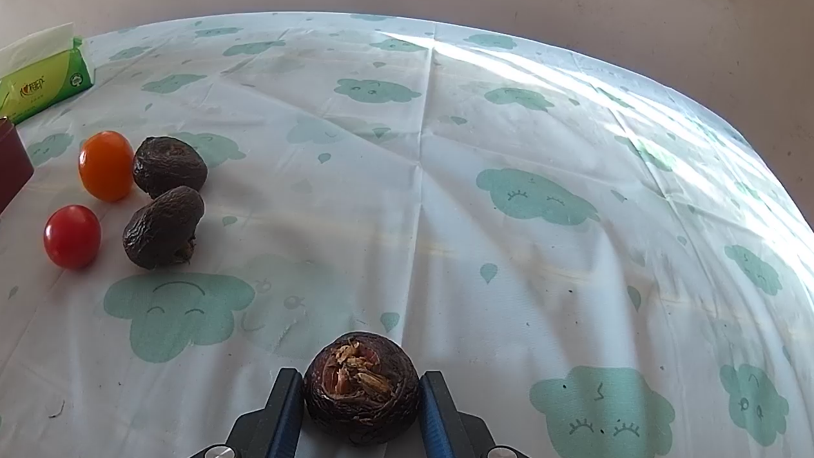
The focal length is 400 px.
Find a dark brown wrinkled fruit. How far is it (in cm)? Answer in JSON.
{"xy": [363, 395], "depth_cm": 10.7}
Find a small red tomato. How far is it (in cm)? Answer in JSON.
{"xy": [73, 237], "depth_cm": 14.6}
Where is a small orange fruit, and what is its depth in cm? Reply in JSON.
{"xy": [106, 164], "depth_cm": 17.2}
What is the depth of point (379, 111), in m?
0.252
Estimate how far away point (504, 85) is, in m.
0.301
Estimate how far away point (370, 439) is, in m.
0.109
